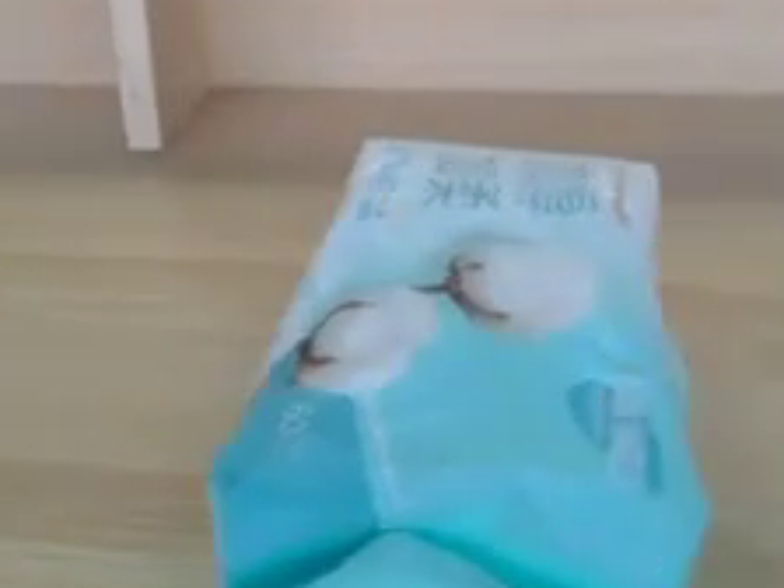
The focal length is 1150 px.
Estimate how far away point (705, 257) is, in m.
0.45
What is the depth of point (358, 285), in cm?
31.5
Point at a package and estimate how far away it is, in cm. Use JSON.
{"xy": [453, 484], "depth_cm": 24.9}
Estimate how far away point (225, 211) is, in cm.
51.1
